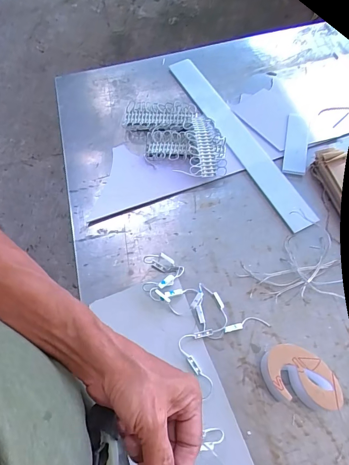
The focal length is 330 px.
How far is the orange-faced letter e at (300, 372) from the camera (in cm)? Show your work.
Edge pixels: (260, 368), (341, 388)
Actual size ≈ 10.6 cm
Size in the image = √((341 - 260)² + (388 - 368)²) = 83 px
Distance from the camera = focal length × actual size / size in the image = 330 × 10.6 / 83 = 42.1 cm
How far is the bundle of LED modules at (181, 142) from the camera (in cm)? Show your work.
Edge pixels: (124, 118), (225, 151)
Actual size ≈ 20.0 cm
Size in the image = √((225 - 124)² + (151 - 118)²) = 106 px
Distance from the camera = focal length × actual size / size in the image = 330 × 20.0 / 106 = 62.3 cm
